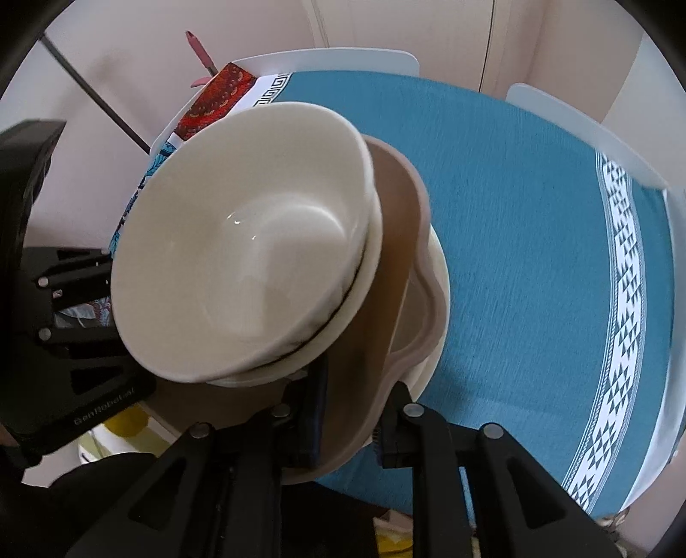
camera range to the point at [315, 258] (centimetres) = 11.6
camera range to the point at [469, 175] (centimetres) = 18.9
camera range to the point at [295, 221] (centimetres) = 12.2
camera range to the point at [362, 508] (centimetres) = 14.8
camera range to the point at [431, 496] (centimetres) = 4.4
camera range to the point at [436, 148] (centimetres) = 20.0
